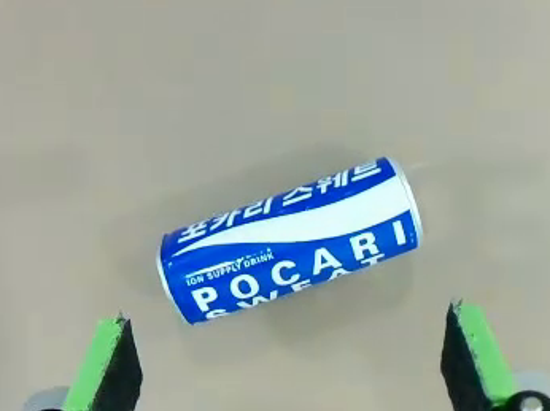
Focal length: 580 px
Input: the blue can at x=321, y=230 how wide
Measure in inches.
Output: 2 in.
Input: I need the length of the blue can at x=321, y=230. Measure in inches.
Output: 5 in.
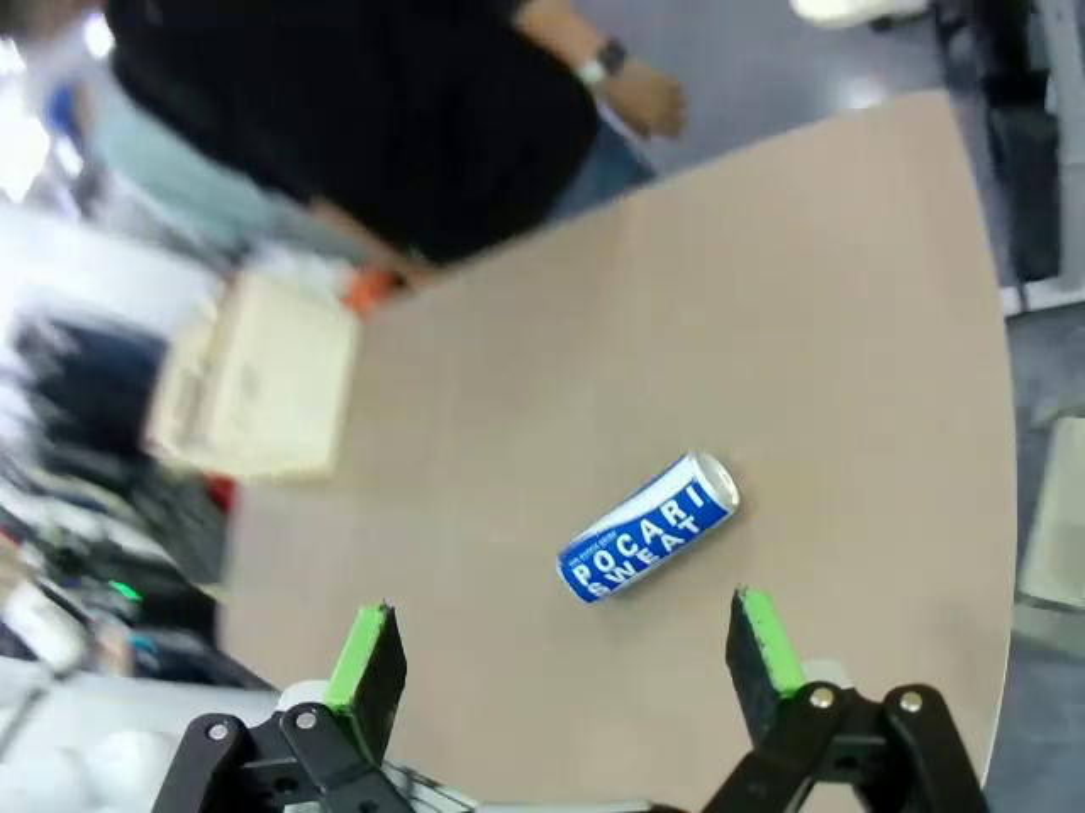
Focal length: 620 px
Input: the can at x=690, y=498 how wide
Measure in inches.
Output: 2 in.
Input: I need the length of the can at x=690, y=498. Measure in inches.
Output: 5 in.
